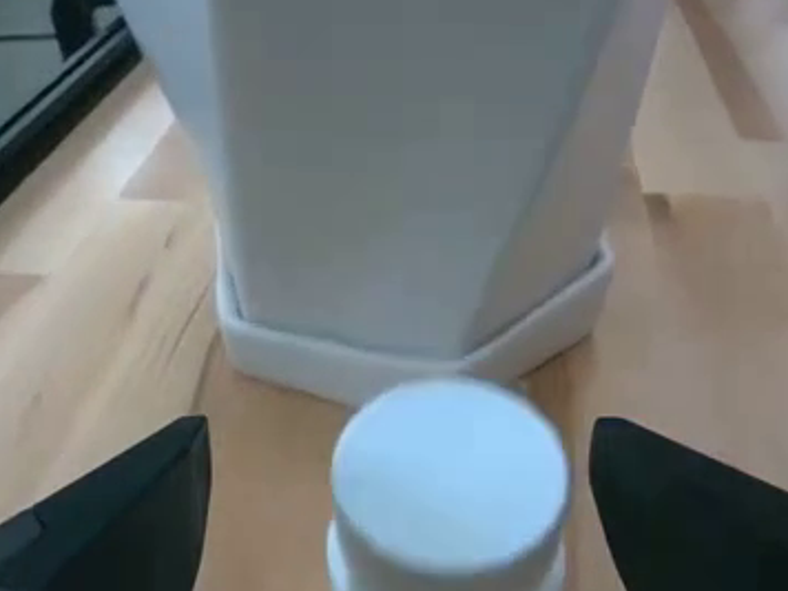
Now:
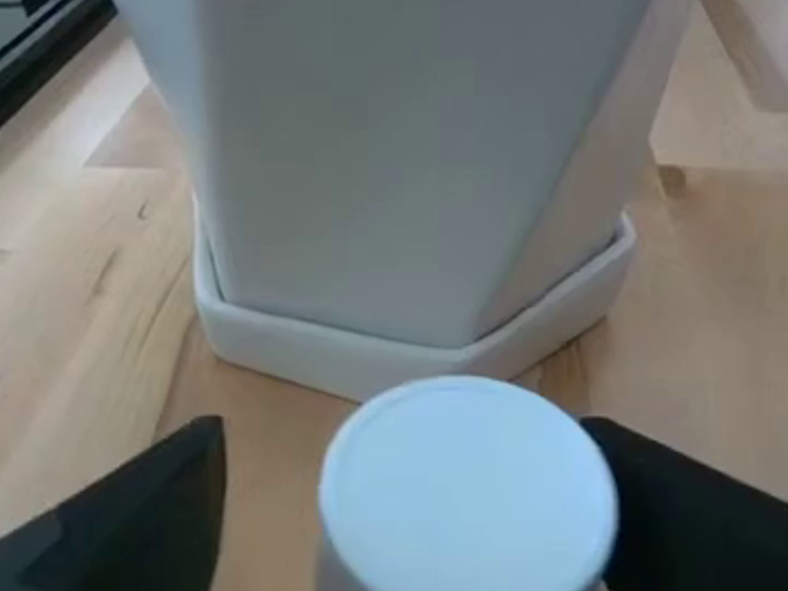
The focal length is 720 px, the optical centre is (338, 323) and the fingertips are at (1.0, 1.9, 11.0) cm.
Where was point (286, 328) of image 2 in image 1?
[299, 344]
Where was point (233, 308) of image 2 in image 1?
[251, 327]
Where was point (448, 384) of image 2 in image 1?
[433, 385]
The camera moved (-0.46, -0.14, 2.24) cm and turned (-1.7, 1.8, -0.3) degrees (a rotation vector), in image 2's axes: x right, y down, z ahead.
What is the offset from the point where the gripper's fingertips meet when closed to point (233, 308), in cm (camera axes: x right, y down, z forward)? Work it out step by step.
In image 1: (251, 327)
Lens distortion: small
Corrected for the turn = (251, 327) rotated by (1.7, -1.8, 0.3) degrees = (228, 305)
Parallax in x = 228 - 233 = -5 px, too small to triangulate
Depth ≈ 17.7 cm
Right of the camera = (x - centre x) × depth / focal length = (233 - 338) × 17.7 / 720 = -2.6 cm
Down from the camera = (y - centre y) × depth / focal length = (308 - 323) × 17.7 / 720 = -0.4 cm
Offset = (right, down, depth) - fingertips = (-2.6, -0.4, 17.7) - (1.0, 1.9, 11.0) = (-3.6, -2.3, 6.7) cm
Would the fingertips close on that exact spot? no
